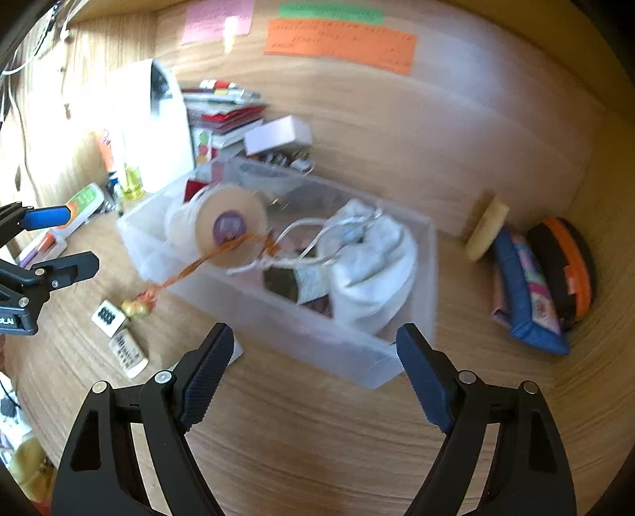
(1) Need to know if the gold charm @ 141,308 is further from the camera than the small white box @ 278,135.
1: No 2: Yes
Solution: 1
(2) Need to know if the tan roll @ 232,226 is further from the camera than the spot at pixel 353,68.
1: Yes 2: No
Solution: 2
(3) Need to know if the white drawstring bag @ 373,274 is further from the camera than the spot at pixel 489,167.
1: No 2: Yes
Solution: 1
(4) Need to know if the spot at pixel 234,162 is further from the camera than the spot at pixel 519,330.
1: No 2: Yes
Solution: 2
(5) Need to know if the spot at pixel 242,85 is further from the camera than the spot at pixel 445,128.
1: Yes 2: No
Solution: 1
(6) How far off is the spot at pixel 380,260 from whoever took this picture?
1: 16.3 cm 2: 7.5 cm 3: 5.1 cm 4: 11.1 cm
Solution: 1
